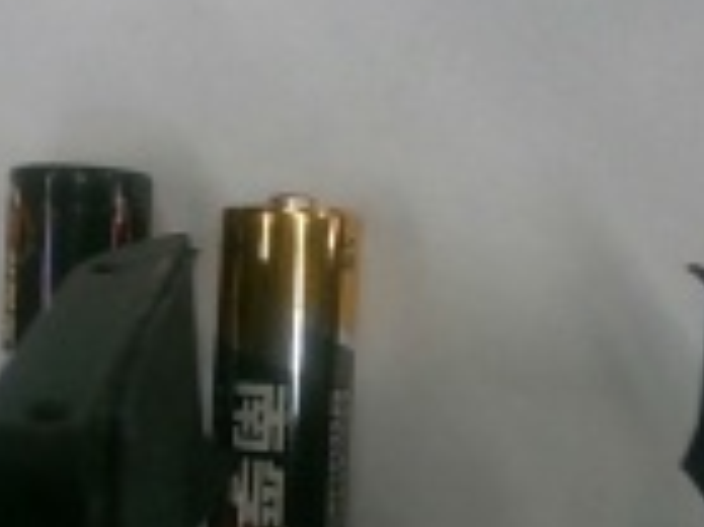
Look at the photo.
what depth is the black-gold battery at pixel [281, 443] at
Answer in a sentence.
The black-gold battery at pixel [281, 443] sits 0.10 metres from the camera.

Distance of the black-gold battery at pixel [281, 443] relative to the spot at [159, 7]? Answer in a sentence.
Between the spot at [159, 7] and the black-gold battery at pixel [281, 443], the distance is 0.05 metres.

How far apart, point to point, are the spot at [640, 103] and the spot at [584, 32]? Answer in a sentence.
The actual distance between the spot at [640, 103] and the spot at [584, 32] is close to 0.01 metres.

